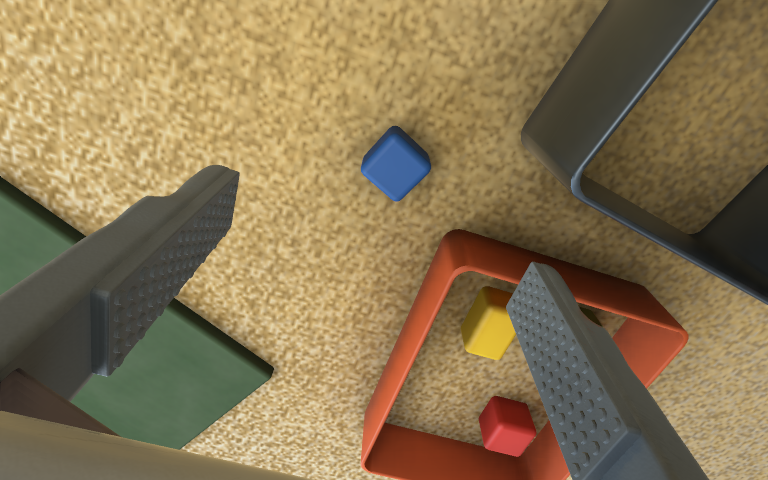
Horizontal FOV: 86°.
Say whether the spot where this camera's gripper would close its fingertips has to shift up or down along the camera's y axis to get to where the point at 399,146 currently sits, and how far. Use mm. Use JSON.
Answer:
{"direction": "up", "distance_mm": 47}

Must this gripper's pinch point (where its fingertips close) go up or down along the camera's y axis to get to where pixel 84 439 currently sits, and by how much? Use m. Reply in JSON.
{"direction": "down", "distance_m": 0.018}

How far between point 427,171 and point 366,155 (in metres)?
0.034

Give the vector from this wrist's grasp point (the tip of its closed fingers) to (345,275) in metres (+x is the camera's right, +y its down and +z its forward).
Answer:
(-0.024, 0.021, 0.115)

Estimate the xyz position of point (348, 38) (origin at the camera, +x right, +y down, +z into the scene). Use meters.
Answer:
(-0.017, -0.097, 0.198)

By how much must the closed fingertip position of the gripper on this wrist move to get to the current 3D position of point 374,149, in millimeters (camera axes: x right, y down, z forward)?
(-4, -48, 64)

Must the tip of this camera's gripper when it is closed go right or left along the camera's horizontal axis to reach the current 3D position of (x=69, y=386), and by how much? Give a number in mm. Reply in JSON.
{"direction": "left", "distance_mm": 58}

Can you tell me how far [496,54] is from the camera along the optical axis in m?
0.199

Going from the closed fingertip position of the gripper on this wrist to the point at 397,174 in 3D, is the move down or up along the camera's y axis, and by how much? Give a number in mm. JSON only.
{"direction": "up", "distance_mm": 35}

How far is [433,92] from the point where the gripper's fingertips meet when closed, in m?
0.102

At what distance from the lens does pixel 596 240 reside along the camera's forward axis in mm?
245

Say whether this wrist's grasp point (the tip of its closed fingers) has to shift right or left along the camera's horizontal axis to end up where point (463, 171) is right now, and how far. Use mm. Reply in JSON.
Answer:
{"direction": "right", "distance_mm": 44}

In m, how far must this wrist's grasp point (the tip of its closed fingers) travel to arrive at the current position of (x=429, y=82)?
0.103

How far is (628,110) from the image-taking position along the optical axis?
141 mm

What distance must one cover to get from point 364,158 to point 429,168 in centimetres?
3.5

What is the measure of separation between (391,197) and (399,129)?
0.035 m

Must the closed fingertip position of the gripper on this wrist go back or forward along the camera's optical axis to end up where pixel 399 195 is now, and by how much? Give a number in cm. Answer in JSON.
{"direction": "forward", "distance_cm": 6.7}

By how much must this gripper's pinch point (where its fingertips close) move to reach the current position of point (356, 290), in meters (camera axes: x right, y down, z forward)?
(-0.017, 0.031, 0.120)

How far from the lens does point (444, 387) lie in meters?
0.305

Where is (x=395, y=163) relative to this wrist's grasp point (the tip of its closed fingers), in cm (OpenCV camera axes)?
(0.6, -4.0, 5.9)
